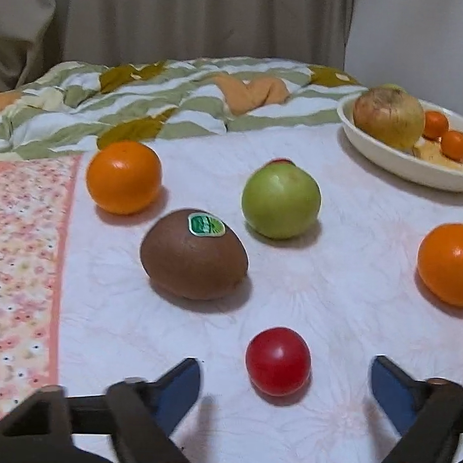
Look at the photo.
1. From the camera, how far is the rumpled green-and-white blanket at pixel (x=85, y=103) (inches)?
33.7
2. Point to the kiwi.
(x=194, y=254)
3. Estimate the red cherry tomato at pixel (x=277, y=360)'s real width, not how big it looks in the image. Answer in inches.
1.2
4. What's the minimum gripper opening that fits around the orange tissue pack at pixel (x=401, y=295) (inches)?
no orange tissue pack visible
